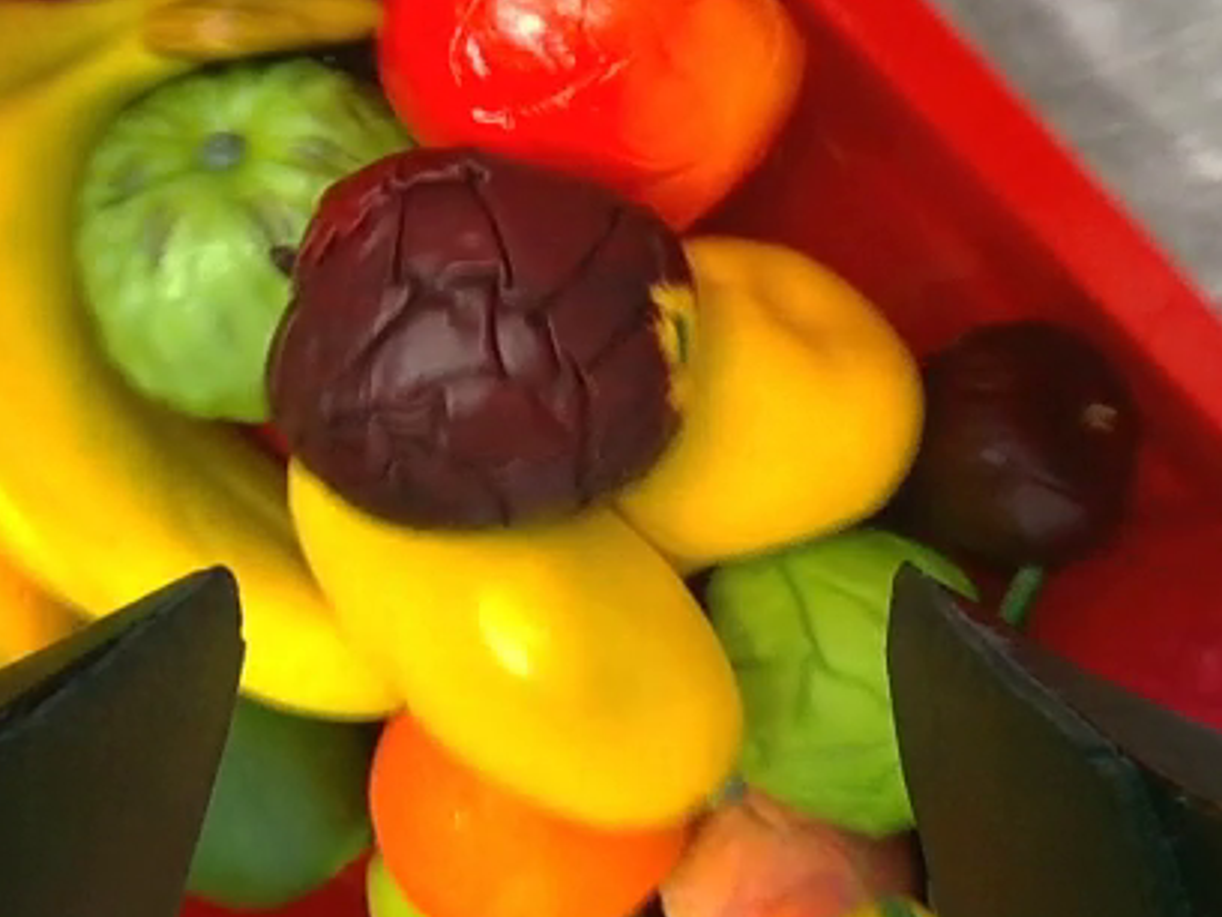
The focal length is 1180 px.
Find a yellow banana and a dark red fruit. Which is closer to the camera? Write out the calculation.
Yellow banana: pixel (112, 495), depth: about 24.2 cm
Dark red fruit: pixel (477, 340), depth: about 16.7 cm
Comparison: 16.7 < 24.2
Closer: dark red fruit
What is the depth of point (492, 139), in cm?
20.3
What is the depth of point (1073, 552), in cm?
24.8
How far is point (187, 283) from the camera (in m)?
0.21
